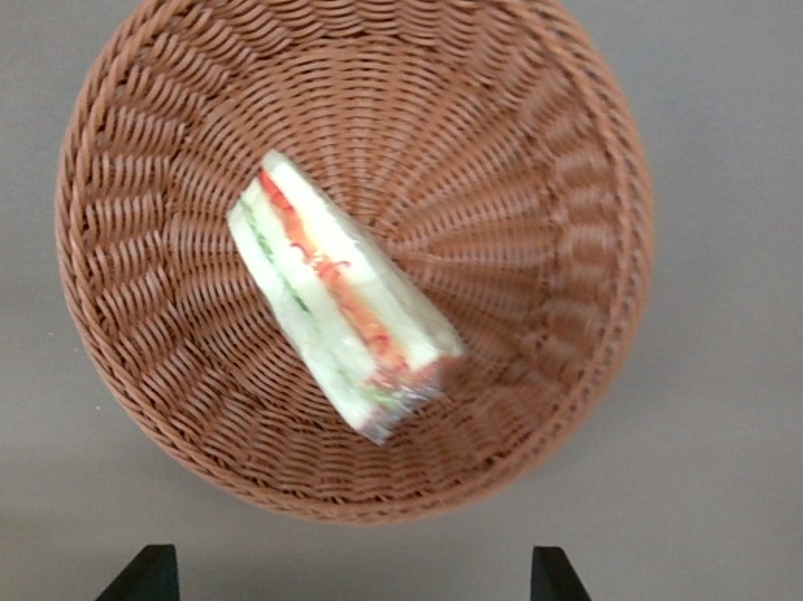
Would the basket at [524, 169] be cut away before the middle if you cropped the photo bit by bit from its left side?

No

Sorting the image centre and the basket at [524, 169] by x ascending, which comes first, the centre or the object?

The centre

